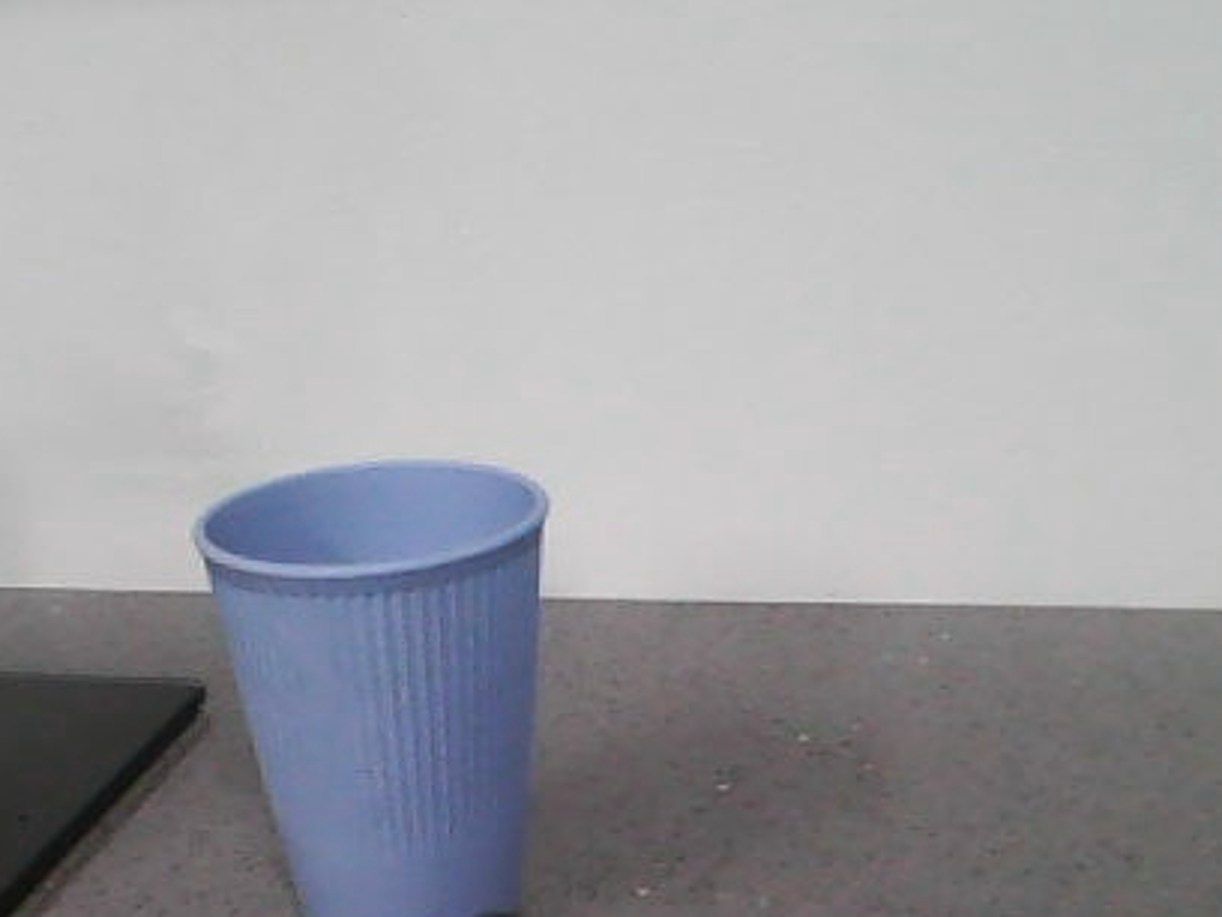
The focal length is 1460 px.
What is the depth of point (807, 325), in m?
0.522
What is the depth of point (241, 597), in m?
0.318
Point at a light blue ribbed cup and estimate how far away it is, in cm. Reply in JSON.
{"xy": [378, 588], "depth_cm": 30.4}
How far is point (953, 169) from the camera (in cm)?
49.1
